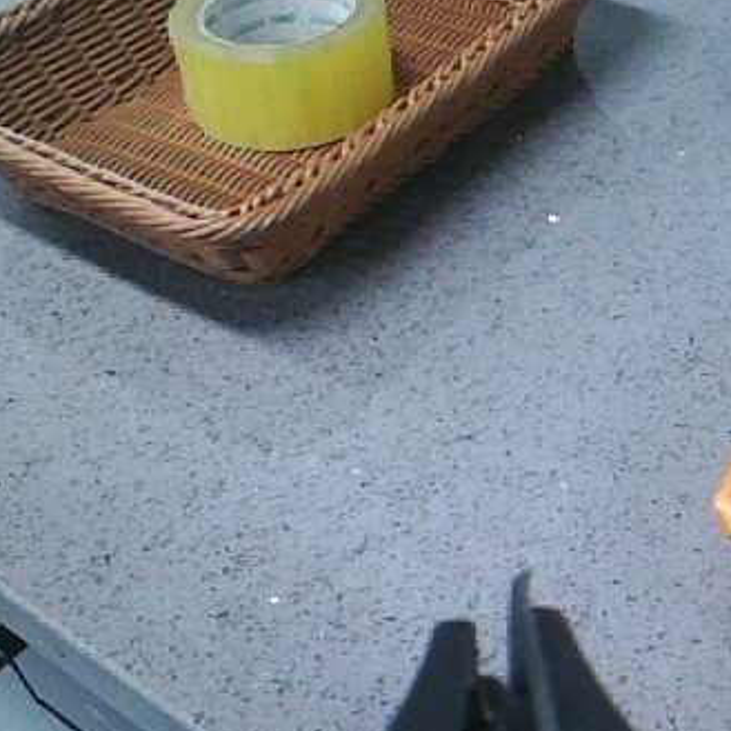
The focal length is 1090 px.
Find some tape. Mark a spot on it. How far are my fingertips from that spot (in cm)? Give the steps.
Where the fingertips would meet: pixel (509, 701), depth ≈ 11.7 cm
Tape: pixel (323, 43), depth ≈ 53.1 cm
Forward = object depth − fingertip depth = 53.1 − 11.7 = 41.4 cm
Right of the fingertips ≈ -8.0 cm
Down from the fingertips ≈ -20.5 cm
Total distance = √(forward² + right² + down²) = √(41.4² + (-8.0)² + (-20.5)²) = 46.9 cm
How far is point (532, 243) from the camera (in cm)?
51.7
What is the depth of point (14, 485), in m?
0.43
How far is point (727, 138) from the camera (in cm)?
57.0
